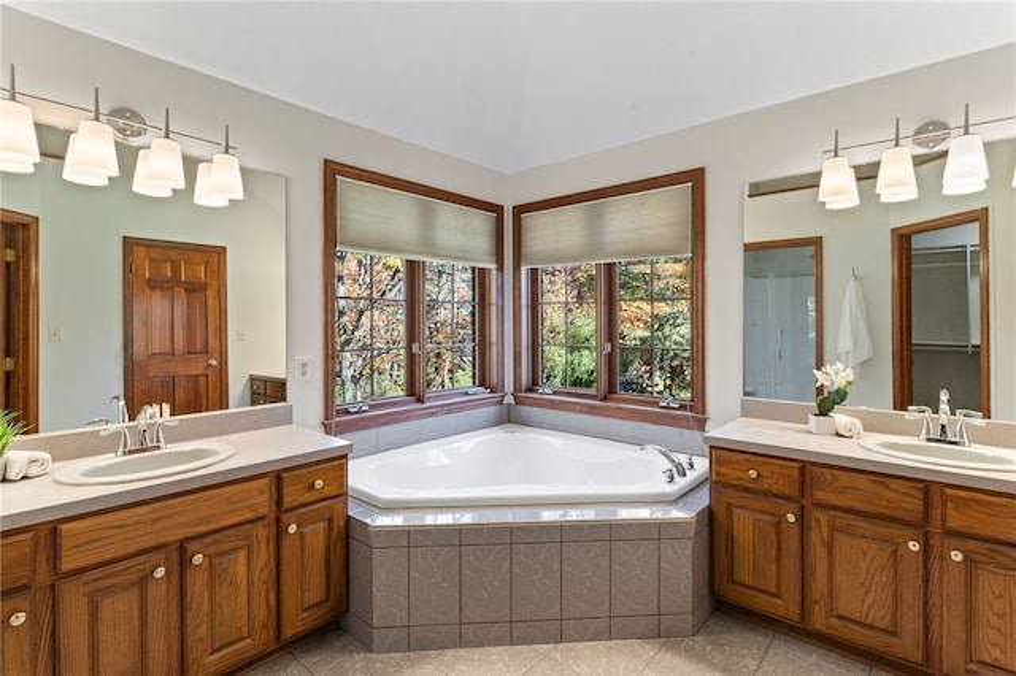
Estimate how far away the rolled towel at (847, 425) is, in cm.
228.3
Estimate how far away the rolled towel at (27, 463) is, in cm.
167.6
